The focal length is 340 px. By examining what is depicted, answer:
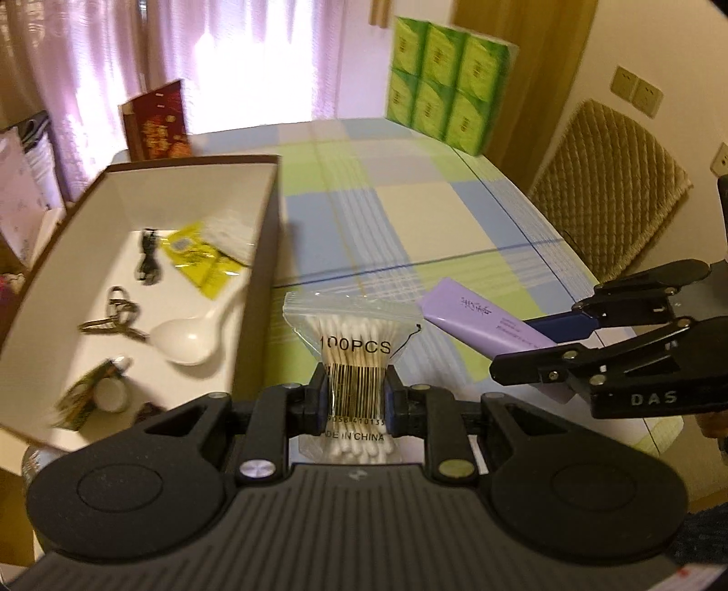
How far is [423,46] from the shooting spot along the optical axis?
1.850 ft

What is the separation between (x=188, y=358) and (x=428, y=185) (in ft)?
1.551

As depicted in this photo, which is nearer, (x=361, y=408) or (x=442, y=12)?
(x=361, y=408)

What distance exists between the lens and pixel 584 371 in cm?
11.7

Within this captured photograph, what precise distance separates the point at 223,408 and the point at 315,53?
5.268ft

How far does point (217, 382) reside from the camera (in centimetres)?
30.8

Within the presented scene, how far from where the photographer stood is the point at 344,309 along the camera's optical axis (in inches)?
6.47

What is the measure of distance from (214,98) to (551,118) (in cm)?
139.2

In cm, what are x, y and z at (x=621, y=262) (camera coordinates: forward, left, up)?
(73.0, -73.4, 7.8)

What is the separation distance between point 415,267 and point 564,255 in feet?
0.946

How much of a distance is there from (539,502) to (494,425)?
0.102ft

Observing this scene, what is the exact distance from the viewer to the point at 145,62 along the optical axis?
3.155ft

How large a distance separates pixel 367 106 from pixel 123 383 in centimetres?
128.9

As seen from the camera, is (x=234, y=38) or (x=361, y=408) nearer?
(x=361, y=408)

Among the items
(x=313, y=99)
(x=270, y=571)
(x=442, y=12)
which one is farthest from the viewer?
(x=313, y=99)

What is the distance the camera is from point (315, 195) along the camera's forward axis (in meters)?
0.516

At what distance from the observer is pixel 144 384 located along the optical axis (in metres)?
0.292

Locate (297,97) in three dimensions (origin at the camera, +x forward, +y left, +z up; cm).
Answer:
(141.4, 28.6, 91.5)

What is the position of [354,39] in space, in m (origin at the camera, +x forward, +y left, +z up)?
(1.096, 0.013, 1.009)

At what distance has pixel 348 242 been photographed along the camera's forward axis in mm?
457

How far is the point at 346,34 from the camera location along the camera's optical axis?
1.155 metres

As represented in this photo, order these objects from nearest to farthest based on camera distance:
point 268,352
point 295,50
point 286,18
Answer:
point 268,352
point 286,18
point 295,50

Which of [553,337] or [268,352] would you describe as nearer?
[553,337]
